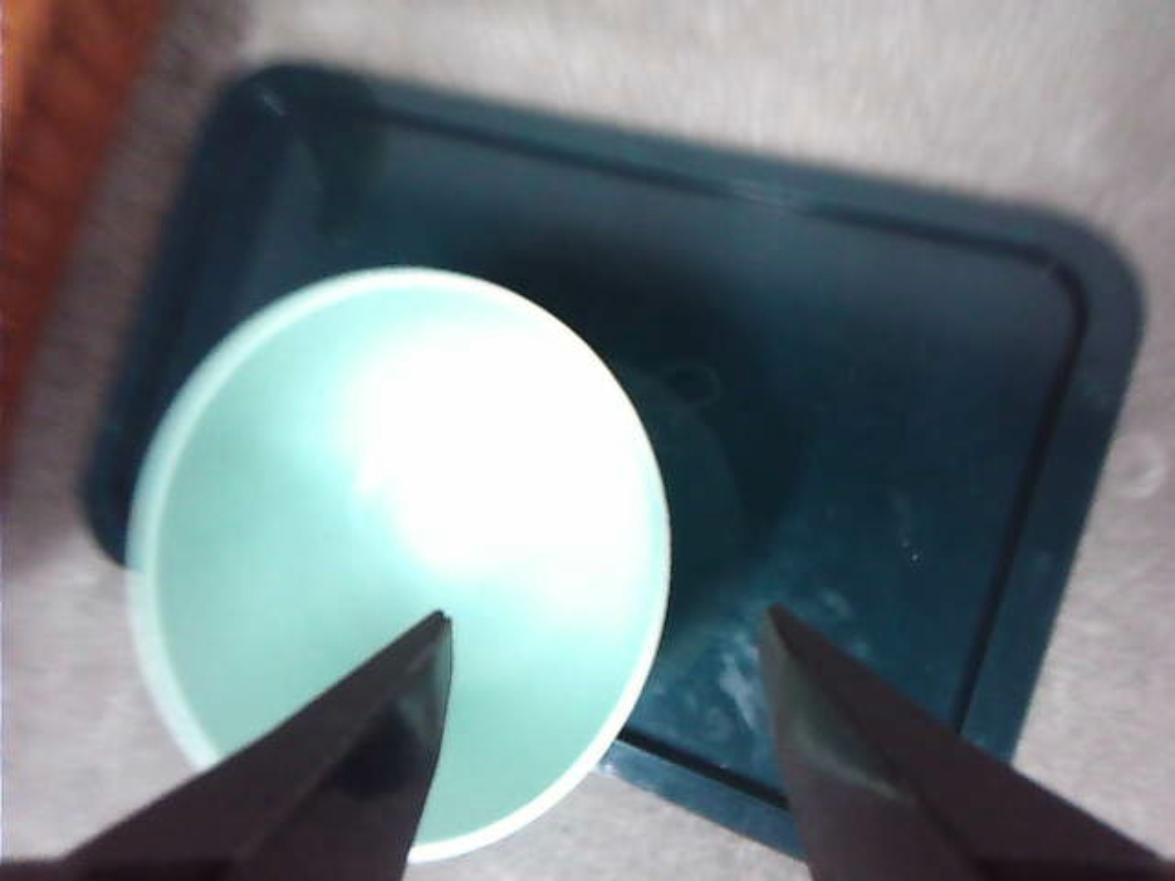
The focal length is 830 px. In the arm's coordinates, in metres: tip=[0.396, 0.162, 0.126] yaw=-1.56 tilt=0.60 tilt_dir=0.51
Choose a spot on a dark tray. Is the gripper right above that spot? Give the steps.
Dark tray: pixel (874, 371)
Where the gripper would land: (665, 622)
Offset right in the image ≈ 0.040 m
Offset up in the image ≈ 0.059 m
Image right, in the arm's axes = (cos(yaw), sin(yaw)) = (cos(-1.56), sin(-1.56)) = (0.011, -1.000)
Image up, in the arm's axes = (-sin(yaw), cos(yaw)) = (1.000, 0.011)
Move = offset right × image right + offset up × image up = 0.040 × (0.011, -1.000) + 0.059 × (1.000, 0.011) = (0.059, -0.039) m
Goal = tip + move = (0.396, 0.162) + (0.059, -0.039) = (0.455, 0.123) m
Distance to move = √(0.059² + (-0.039)²) = 0.071 m
Lined up (within 0.02 m)? 0.071 ≥ 0.02, so no
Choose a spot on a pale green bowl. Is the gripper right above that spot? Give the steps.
Pale green bowl: pixel (401, 445)
Where the gripper would land: (665, 622)
Offset right in the image ≈ -0.083 m
Offset up in the image ≈ 0.042 m
Image right, in the arm's axes = (cos(yaw), sin(yaw)) = (cos(-1.56), sin(-1.56)) = (0.011, -1.000)
Image up, in the arm's axes = (-sin(yaw), cos(yaw)) = (1.000, 0.011)
Move = offset right × image right + offset up × image up = -0.083 × (0.011, -1.000) + 0.042 × (1.000, 0.011) = (0.041, 0.083) m
Goal = tip + move = (0.396, 0.162) + (0.041, 0.083) = (0.437, 0.245) m
Distance to move = √(0.041² + 0.083²) = 0.093 m
Lined up (within 0.02 m)? 0.093 ≥ 0.02, so no
